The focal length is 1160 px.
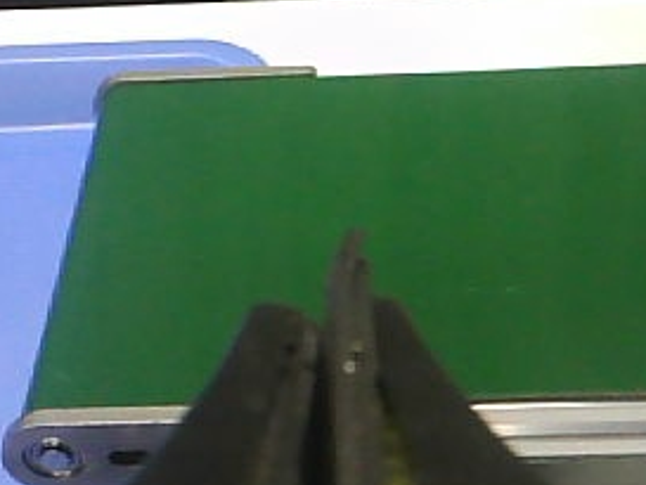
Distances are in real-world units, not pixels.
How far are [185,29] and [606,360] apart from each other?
0.326 m

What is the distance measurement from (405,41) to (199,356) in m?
0.276

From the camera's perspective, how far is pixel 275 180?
1.235 feet

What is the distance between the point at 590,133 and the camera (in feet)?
1.270

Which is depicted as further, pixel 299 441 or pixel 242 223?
pixel 242 223

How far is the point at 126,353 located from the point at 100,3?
1.049ft

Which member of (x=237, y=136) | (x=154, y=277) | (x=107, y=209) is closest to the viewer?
(x=154, y=277)

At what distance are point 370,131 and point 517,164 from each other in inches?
2.02

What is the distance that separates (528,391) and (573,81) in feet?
0.467

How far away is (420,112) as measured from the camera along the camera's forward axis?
0.400 meters

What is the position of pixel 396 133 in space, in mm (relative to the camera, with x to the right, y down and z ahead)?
(25, -37, 392)

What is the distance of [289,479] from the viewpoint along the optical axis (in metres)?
0.091

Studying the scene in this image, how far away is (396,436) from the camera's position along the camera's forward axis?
9.0 centimetres

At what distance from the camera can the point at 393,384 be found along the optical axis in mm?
98

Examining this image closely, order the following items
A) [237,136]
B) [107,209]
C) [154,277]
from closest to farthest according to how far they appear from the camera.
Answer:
[154,277], [107,209], [237,136]

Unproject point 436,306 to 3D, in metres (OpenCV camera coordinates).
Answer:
(0.032, 0.018, 0.333)

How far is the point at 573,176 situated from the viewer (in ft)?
1.218

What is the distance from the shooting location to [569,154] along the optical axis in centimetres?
37.9

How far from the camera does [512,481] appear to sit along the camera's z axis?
84mm

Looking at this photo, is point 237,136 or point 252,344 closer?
point 252,344

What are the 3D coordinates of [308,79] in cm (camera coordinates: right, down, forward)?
(-0.5, -5.9, 41.6)

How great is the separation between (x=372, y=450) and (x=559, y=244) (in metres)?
0.268
